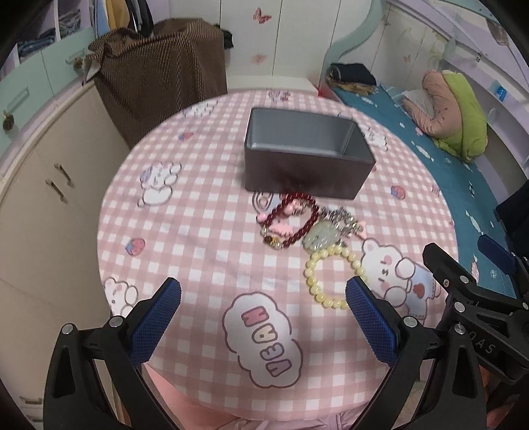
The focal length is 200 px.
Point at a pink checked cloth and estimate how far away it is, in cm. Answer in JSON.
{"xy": [205, 238], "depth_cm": 21.3}
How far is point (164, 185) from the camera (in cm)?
24.8
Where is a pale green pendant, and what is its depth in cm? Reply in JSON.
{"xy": [321, 236], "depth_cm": 21.7}
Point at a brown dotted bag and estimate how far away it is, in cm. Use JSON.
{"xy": [159, 76], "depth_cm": 57.2}
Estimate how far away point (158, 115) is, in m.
0.726
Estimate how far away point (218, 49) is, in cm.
73.5
